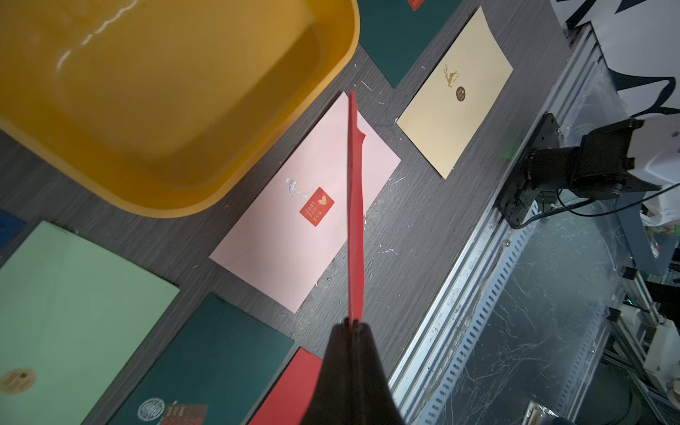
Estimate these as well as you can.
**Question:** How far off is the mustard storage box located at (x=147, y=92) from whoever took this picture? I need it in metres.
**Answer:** 0.205 metres.

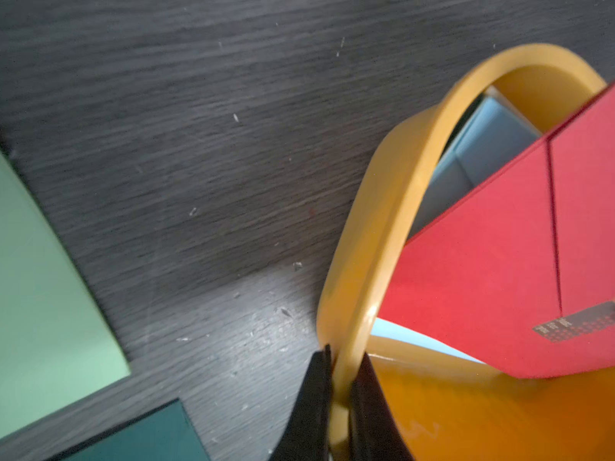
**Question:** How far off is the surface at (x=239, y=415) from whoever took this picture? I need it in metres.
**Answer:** 0.141 metres.

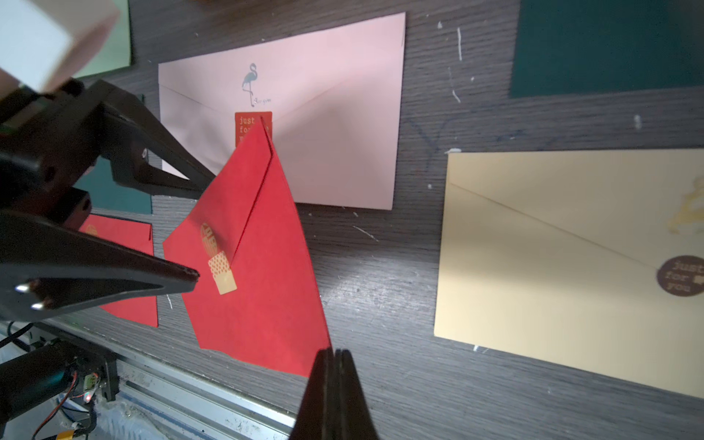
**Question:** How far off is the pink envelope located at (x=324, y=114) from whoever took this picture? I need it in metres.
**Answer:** 0.175 metres.

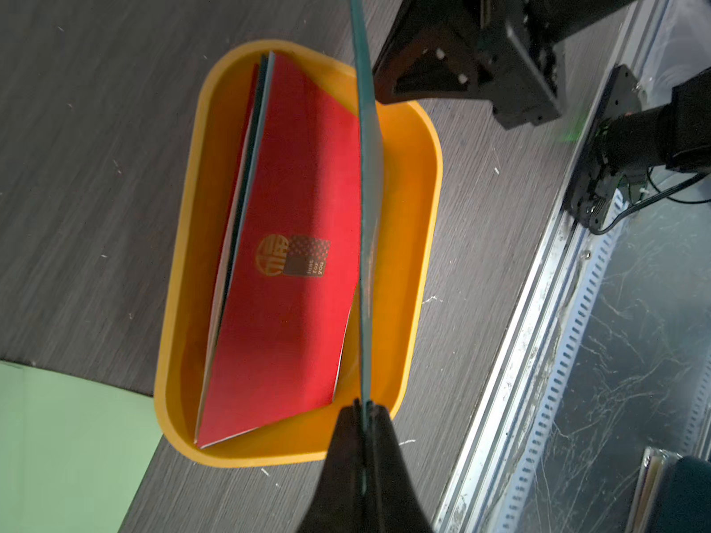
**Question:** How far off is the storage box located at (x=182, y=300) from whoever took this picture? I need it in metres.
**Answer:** 0.164 metres.

